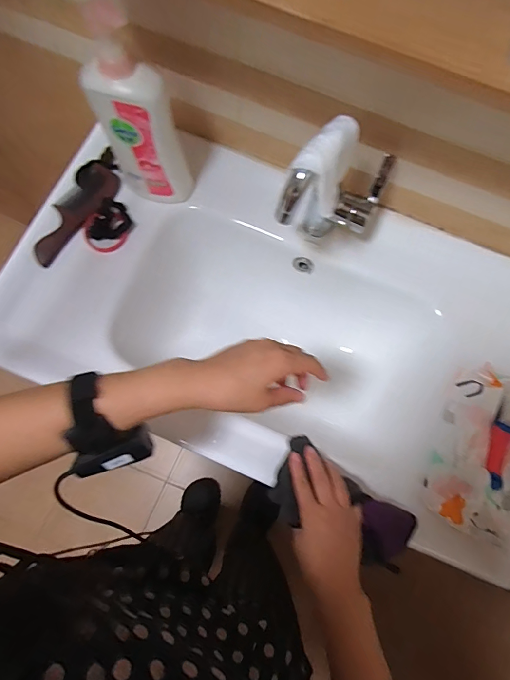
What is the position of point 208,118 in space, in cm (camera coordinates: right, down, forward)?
(-7.5, -36.9, 64.8)

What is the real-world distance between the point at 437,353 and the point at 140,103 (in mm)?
600

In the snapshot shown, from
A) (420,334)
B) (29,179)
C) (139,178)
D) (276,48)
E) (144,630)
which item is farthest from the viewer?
(29,179)

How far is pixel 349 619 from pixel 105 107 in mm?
636

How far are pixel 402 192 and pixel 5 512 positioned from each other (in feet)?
4.515

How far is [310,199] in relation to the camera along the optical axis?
0.613 metres

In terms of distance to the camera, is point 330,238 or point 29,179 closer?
point 330,238

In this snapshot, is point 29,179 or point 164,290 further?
point 29,179

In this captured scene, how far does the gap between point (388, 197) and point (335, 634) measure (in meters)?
0.574

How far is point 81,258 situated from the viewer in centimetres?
62.4

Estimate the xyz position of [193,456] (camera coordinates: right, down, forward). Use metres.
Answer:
(-0.201, 0.387, 1.290)

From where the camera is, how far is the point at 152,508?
1252 mm

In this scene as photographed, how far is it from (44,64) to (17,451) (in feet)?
4.339

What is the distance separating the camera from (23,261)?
59.4 centimetres

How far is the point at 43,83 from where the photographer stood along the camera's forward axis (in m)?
1.209

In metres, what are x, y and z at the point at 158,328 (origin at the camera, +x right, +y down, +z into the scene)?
(-0.162, -0.020, 0.656)

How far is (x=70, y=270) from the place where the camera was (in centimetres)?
62.1

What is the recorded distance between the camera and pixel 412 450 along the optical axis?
713 millimetres

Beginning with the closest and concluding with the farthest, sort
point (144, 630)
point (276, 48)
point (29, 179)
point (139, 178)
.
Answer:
point (144, 630), point (276, 48), point (139, 178), point (29, 179)

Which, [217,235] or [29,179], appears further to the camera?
[29,179]

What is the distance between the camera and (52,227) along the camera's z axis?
62.0 cm

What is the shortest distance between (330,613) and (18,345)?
0.532 m

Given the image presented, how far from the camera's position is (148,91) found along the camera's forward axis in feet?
1.516
